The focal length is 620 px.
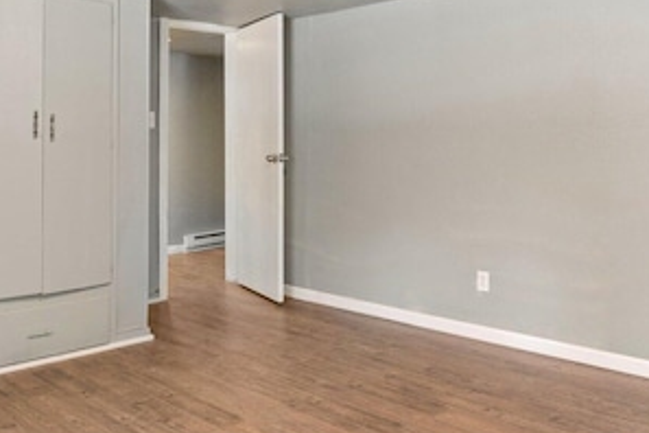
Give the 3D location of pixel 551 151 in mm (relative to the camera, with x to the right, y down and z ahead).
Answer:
(1295, -407, 4041)

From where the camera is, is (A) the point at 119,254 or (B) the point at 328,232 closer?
(A) the point at 119,254

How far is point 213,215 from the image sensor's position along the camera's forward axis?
760cm

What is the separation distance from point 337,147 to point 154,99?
59.3 inches

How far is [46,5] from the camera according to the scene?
10.7 feet

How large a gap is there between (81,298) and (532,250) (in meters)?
2.76

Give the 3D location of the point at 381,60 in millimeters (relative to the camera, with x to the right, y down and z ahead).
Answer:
(385, -1164, 4667)

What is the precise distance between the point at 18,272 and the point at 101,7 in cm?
168

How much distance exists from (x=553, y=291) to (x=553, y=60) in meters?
1.37

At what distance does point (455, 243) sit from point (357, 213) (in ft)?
2.59

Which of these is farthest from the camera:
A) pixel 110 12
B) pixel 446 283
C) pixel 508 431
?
pixel 446 283

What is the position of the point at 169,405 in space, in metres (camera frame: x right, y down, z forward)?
(-0.76, 0.91, 2.98)

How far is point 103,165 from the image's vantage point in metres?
3.67

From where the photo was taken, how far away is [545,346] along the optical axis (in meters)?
4.16

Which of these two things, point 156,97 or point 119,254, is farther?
point 156,97

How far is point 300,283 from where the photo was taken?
5285 mm

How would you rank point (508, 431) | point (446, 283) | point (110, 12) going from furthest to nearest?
1. point (446, 283)
2. point (110, 12)
3. point (508, 431)

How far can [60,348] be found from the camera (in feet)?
11.5

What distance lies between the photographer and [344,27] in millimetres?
4839

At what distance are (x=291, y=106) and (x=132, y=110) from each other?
1741 mm

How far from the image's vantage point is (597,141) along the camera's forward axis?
389 cm

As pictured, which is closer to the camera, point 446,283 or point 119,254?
point 119,254

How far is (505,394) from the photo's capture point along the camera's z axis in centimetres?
346
